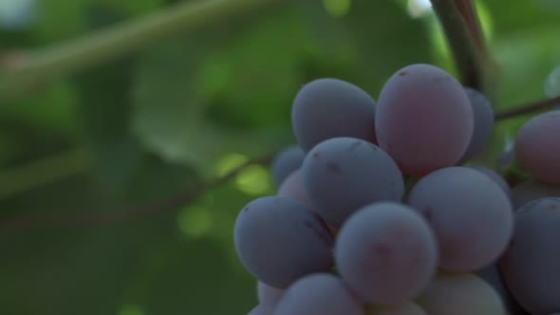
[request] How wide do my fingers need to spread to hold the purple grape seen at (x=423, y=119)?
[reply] 0.018 m
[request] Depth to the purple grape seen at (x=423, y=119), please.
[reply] 0.191 m
